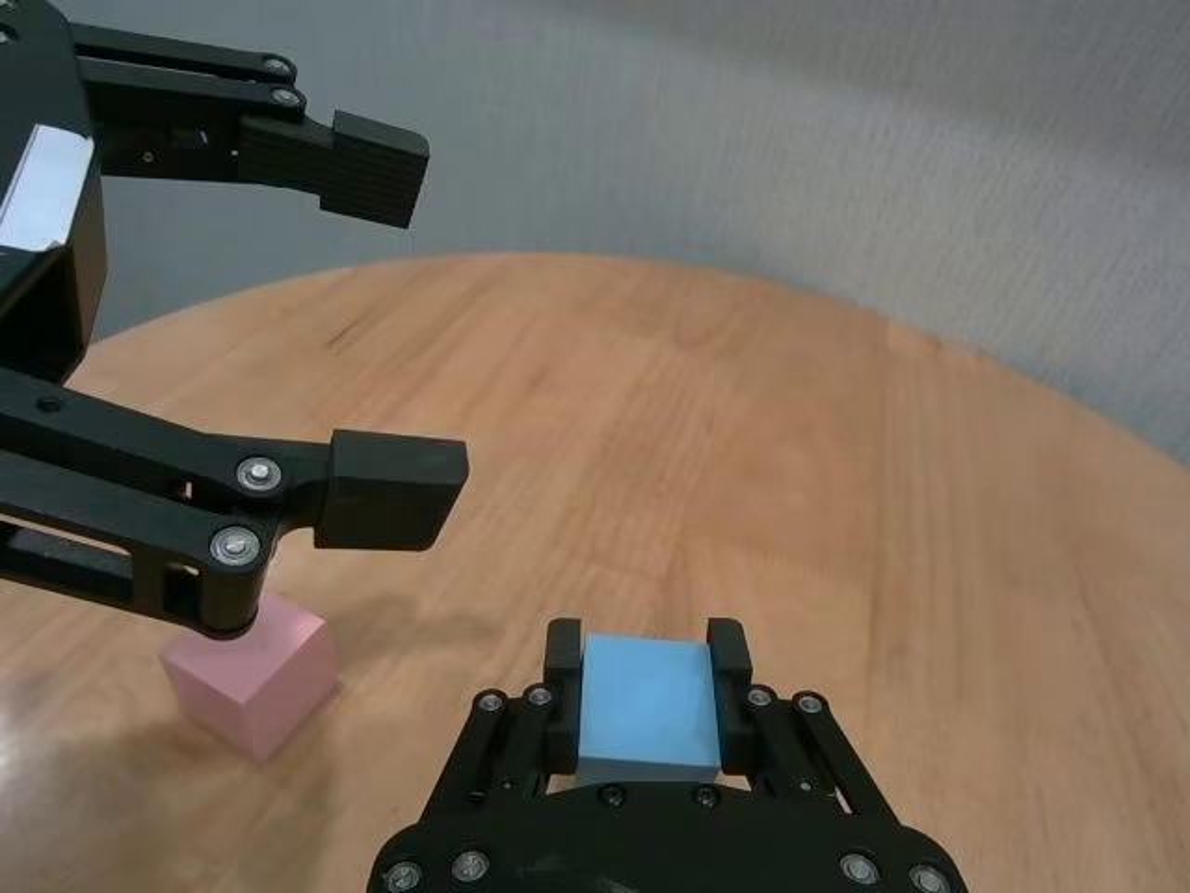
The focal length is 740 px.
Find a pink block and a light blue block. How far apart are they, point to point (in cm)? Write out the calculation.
Pink block: pixel (250, 687), depth ≈ 18.5 cm
Light blue block: pixel (646, 724), depth ≈ 14.3 cm
Gap in the image plane ≈ 9.8 cm
Depth gap = 18.5 − 14.3 = 4.2 cm
Distance = √(gap in the image plane² + depth gap²) = √(9.8² + 4.2²) = 10.7 cm
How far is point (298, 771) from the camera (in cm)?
20.1
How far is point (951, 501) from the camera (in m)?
0.33
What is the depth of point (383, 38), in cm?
57.4
